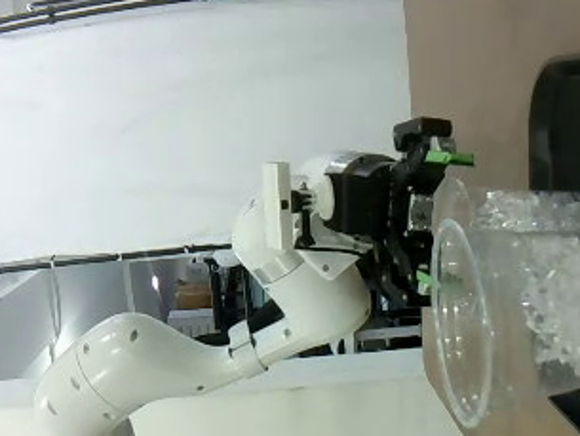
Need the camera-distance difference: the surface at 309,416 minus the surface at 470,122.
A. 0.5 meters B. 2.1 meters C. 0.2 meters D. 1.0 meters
A
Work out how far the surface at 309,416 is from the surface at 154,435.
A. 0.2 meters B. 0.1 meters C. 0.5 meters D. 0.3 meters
D
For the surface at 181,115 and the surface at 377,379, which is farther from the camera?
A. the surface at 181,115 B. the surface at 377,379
A
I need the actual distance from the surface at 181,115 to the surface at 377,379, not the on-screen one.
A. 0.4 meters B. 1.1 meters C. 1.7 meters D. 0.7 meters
B
